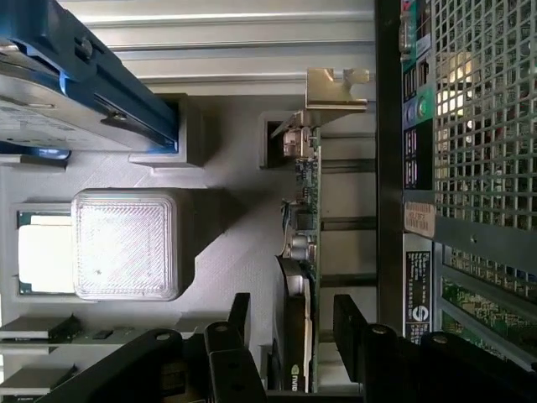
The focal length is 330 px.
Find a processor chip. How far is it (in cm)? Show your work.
Position in the image: (42, 253)
Opposite edges: (44, 214), (46, 293)
Apparent size = √((46 − 44)² + (293 − 214)²) = 79 px
Actual size ≈ 5.1 cm
Distance = focal length × actual size ÷ apparent size = 330 × 5.1 ÷ 79 = 21.3 cm
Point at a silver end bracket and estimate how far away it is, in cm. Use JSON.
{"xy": [331, 93], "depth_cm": 9.9}
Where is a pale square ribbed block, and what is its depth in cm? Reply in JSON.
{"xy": [127, 243], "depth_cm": 8.2}
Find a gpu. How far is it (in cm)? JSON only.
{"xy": [304, 211], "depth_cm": 15.3}
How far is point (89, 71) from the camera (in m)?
0.096
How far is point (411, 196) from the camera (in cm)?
19.4
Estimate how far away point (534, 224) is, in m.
0.104
